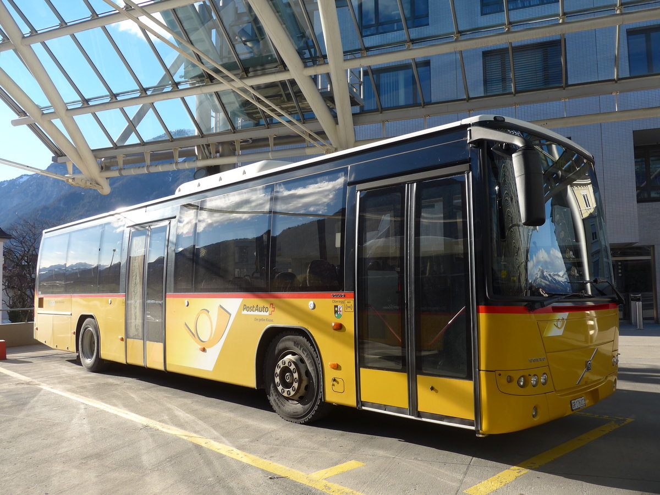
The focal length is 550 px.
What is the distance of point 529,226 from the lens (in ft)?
16.4

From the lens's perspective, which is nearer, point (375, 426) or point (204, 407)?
point (375, 426)

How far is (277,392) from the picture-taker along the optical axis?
6883 millimetres

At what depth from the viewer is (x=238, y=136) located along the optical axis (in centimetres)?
1700

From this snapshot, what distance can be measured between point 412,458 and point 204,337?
397 centimetres

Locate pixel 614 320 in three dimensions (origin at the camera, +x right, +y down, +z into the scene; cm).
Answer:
(313, 80, 600)

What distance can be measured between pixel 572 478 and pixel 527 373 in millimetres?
897

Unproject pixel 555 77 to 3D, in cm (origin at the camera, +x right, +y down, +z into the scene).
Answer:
(559, -422, 1351)

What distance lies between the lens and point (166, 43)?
33.5 feet

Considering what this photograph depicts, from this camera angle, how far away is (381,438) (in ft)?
19.3

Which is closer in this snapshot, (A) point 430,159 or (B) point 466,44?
(A) point 430,159

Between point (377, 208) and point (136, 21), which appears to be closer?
point (377, 208)

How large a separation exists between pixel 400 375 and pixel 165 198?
5.77 meters

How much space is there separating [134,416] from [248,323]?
192 centimetres

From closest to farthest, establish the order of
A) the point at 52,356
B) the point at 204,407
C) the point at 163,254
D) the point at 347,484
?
the point at 347,484 < the point at 204,407 < the point at 163,254 < the point at 52,356

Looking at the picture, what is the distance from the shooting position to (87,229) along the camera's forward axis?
12.0 m

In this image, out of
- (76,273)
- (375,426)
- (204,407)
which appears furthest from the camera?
(76,273)

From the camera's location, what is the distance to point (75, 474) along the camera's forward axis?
494cm

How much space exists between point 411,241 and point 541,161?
1.49 meters

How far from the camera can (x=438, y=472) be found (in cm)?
473

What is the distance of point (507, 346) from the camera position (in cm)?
463

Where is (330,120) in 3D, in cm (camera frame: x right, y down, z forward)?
(2, -347, 1493)

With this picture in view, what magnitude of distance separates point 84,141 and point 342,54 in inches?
414
